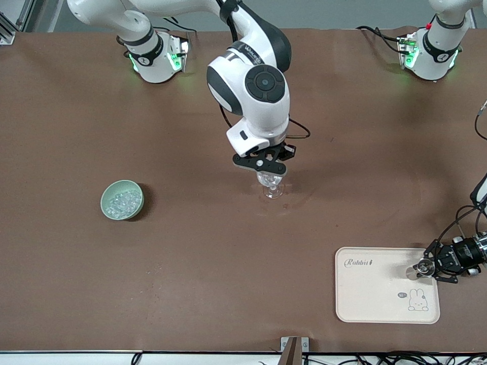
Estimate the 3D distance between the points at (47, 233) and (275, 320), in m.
0.792
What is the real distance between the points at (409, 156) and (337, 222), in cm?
35.3
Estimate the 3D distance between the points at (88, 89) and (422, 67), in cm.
127.4
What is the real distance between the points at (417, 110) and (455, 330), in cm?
74.3
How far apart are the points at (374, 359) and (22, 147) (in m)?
1.389
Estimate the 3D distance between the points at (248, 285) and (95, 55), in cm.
111.2
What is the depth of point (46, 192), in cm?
114.7
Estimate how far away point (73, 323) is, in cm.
99.7
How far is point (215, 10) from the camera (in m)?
0.657
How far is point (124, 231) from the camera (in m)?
1.096
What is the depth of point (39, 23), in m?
2.495
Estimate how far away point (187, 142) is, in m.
1.206
